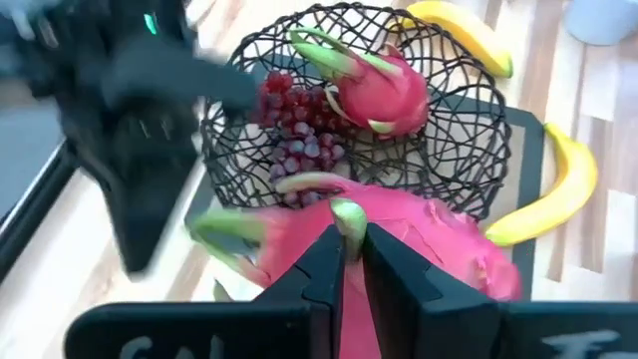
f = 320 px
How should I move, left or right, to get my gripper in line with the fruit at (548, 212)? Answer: Right
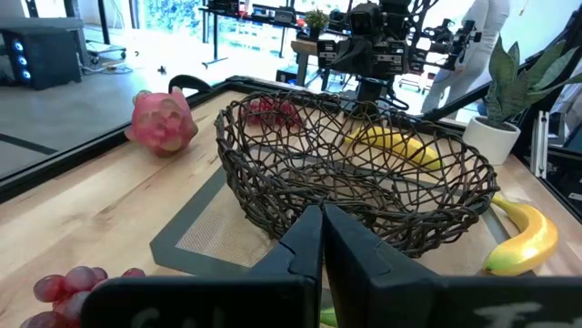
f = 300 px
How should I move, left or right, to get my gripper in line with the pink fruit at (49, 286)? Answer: Left
